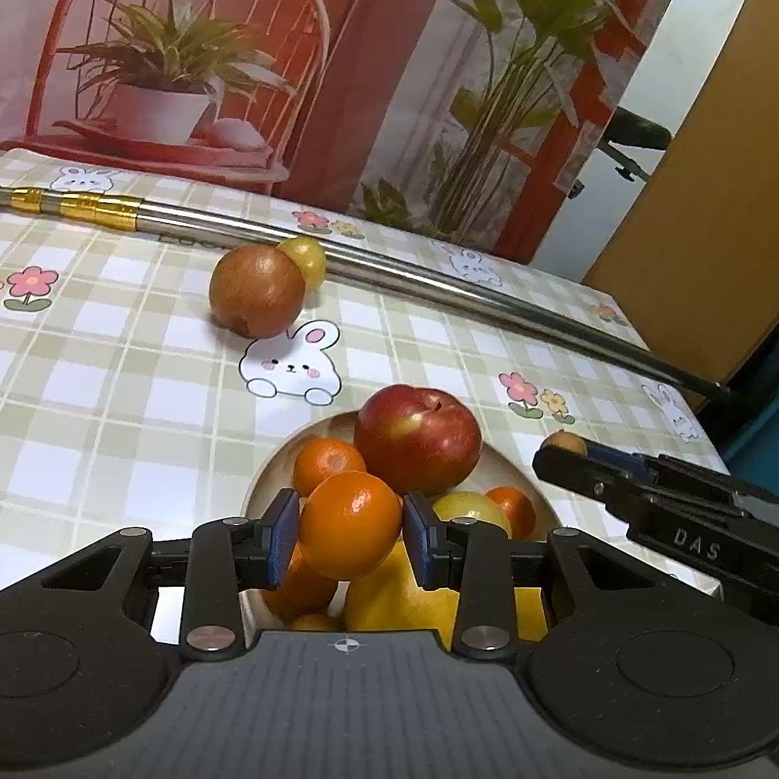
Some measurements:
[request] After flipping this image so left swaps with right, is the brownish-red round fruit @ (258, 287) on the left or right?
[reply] right
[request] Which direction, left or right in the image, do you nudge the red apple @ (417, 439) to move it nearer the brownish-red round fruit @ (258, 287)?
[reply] left
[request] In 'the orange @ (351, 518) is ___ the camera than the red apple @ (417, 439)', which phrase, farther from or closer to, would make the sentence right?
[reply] closer to
